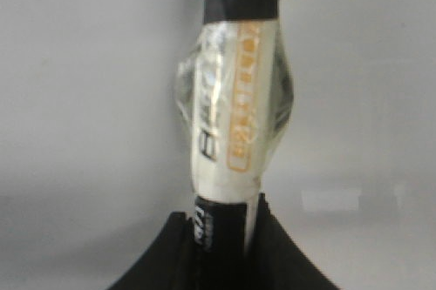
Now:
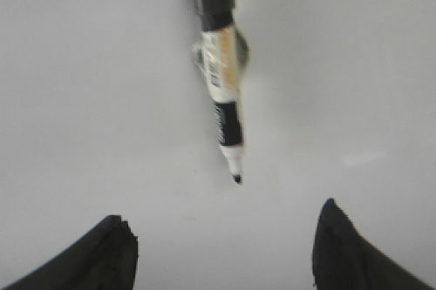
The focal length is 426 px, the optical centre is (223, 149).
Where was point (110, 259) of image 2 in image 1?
on the gripper
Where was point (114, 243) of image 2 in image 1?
on the gripper
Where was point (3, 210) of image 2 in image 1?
out of view
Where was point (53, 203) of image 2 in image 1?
out of view
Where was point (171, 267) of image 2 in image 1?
out of view
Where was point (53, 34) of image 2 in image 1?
out of view
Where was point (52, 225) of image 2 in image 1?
out of view
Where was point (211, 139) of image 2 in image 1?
hidden
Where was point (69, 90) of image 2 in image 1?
out of view
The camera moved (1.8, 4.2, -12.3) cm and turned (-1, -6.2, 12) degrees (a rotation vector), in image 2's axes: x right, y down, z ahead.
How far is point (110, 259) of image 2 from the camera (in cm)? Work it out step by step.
Match in image 1: it moves with the camera, so can't triangulate
Depth by eye ≈ 10.3 cm
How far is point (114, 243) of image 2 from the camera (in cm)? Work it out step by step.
Match in image 1: it moves with the camera, so can't triangulate
Depth by eye ≈ 10.7 cm
